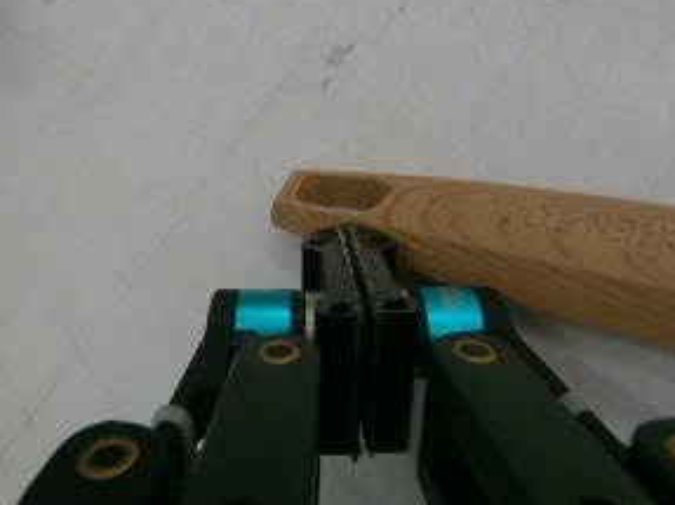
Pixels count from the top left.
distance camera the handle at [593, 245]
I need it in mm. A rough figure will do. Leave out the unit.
88
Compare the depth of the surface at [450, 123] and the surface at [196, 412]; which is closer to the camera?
surface at [196, 412]
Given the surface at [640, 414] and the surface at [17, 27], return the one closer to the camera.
surface at [640, 414]
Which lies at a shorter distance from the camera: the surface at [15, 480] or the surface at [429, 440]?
surface at [429, 440]
